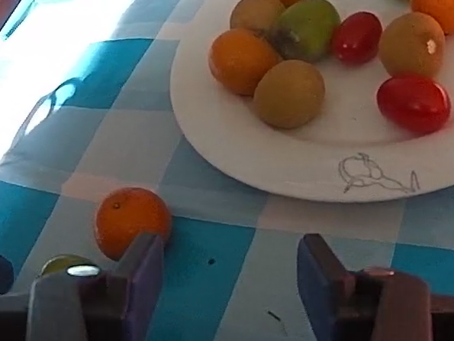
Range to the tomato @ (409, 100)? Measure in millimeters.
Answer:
I'd say 206 mm.
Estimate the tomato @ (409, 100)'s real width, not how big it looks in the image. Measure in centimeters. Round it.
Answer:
2 cm or so.
